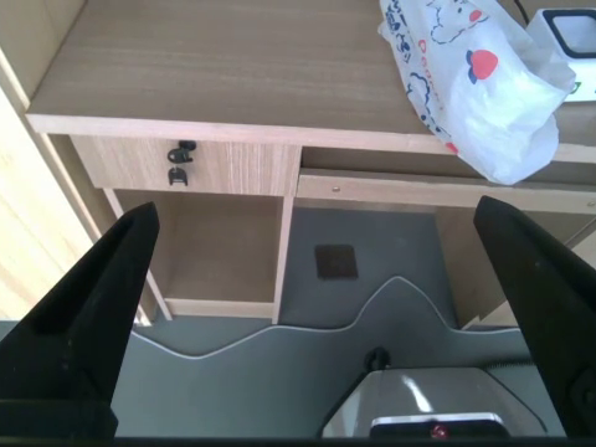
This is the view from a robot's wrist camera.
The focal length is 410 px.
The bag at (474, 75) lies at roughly 37 cm from the camera.
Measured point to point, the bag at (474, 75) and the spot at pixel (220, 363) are 81 cm apart.
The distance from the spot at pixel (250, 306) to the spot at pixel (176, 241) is 24 cm.
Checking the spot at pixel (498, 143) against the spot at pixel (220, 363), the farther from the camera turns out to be the spot at pixel (220, 363).
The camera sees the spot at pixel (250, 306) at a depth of 92 cm.
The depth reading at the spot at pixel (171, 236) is 92 cm.
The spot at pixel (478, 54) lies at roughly 37 cm from the camera.
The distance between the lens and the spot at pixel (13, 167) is 49 cm.
